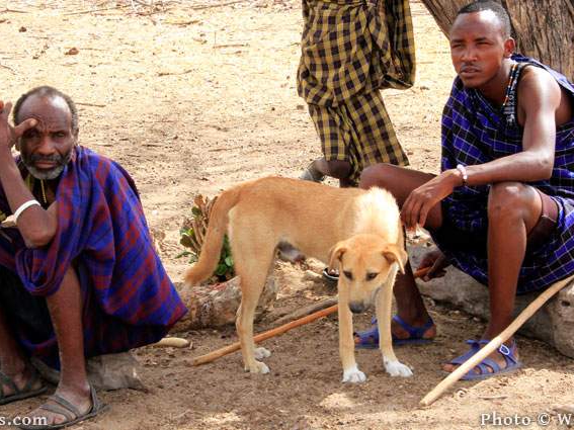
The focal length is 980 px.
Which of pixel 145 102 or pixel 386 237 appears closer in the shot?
pixel 386 237

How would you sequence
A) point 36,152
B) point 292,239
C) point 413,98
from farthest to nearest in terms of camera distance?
point 413,98
point 292,239
point 36,152

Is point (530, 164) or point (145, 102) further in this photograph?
point (145, 102)

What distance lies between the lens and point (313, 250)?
15.3ft

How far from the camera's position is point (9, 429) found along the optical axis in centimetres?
398

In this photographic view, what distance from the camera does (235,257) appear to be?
4.63 metres

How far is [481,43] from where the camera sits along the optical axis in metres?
4.44

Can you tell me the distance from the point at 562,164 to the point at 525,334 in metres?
0.91

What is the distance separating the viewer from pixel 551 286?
4.56m

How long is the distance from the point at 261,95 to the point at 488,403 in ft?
19.3

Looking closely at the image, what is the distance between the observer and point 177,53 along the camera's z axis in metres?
10.6

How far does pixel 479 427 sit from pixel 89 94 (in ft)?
21.6

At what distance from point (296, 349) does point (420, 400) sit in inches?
36.8

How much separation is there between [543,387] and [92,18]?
886 centimetres

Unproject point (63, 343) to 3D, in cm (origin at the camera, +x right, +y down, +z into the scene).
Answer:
(-92, 53, 402)

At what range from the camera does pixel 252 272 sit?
4.59 metres

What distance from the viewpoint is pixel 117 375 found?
14.3ft

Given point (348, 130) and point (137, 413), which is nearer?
point (137, 413)

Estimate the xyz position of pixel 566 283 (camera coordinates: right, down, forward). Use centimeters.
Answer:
(130, 32, 457)

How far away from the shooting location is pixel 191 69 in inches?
400

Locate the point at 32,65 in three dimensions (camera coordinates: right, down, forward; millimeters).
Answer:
(-2608, -1538, 10045)

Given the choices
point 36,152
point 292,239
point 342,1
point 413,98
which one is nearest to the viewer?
point 36,152

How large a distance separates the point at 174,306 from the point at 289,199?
0.75 meters
